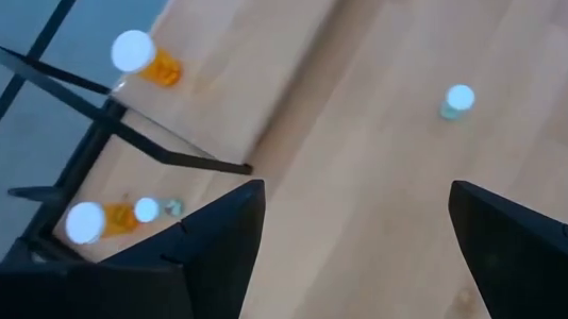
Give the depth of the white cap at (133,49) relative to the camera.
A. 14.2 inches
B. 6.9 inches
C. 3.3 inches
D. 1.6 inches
A
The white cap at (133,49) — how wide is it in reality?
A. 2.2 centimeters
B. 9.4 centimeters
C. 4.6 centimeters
C
